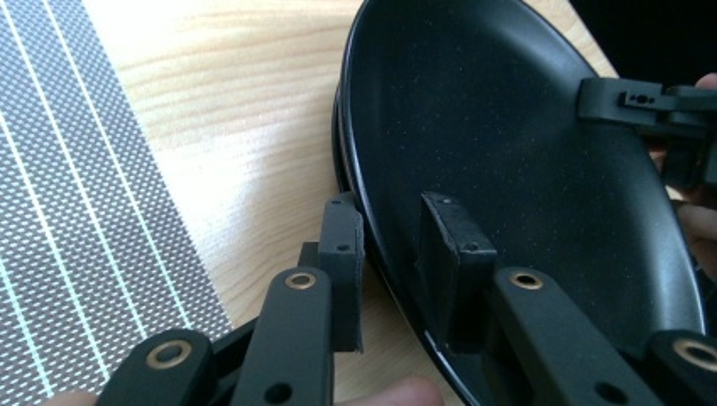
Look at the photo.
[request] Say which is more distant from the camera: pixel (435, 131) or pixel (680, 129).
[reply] Pixel (680, 129).
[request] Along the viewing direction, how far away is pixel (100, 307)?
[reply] ~4.5 in.
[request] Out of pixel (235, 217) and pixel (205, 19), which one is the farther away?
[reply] Pixel (205, 19).
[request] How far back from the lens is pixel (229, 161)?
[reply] ~6.1 in.
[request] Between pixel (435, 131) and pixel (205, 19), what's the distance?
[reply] ~4.8 in.
